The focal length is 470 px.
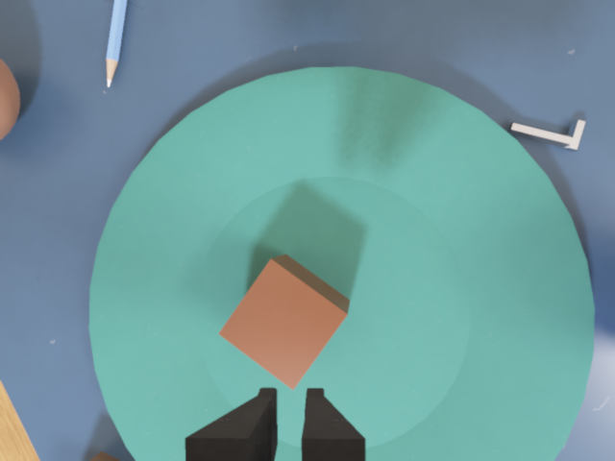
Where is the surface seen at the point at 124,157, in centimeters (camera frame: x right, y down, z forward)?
(-10.6, -4.2, 27.0)

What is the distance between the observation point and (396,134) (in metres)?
0.240

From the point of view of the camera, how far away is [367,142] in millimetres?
243

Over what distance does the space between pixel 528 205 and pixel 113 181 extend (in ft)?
0.738

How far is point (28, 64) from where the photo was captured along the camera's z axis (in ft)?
0.908

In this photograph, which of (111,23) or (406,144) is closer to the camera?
(406,144)

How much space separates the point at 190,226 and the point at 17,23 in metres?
0.163

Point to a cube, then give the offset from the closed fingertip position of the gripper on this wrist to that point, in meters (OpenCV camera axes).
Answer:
(285,319), offset (-0.005, -0.020, 0.061)

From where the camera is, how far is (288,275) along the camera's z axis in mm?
211

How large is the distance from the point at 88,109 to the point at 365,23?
0.166 meters

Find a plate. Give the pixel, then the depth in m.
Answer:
(379, 230), 0.249 m

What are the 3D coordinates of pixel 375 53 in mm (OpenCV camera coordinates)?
(37, -96, 253)

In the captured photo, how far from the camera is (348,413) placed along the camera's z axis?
25.1cm

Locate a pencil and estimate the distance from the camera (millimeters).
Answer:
[115,37], 263 millimeters

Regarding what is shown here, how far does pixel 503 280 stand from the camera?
23.6 centimetres

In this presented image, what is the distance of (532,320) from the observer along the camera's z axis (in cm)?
23.2

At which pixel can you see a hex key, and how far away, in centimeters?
(551,135), 23.7 centimeters

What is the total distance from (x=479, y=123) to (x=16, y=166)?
0.860ft

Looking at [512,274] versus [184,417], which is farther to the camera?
[184,417]

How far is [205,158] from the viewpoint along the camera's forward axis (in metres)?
0.250
